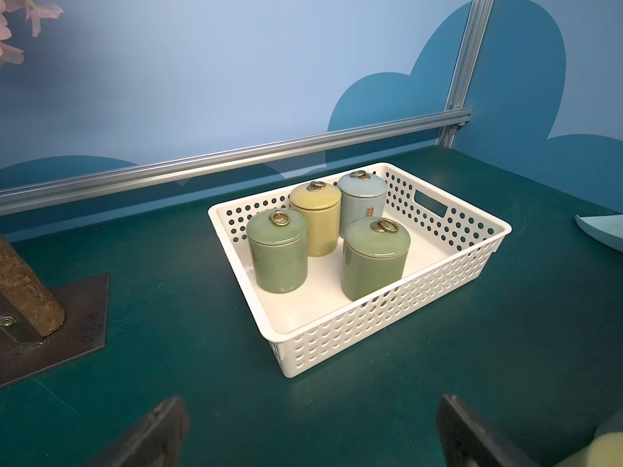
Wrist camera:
For 'the gripper does not have the green canister at pixel (277, 228) on its ___ side' to be inaccurate in the camera view, which word goes in the blank, right or left?

left

To slip past the metal plate at pixel (82, 297) without contact, should the gripper travel along the left or right part of the frame?

right

In the camera's view, would moving the gripper a little to the right bring it sideways nearer to the green canister at pixel (277, 228)?

no

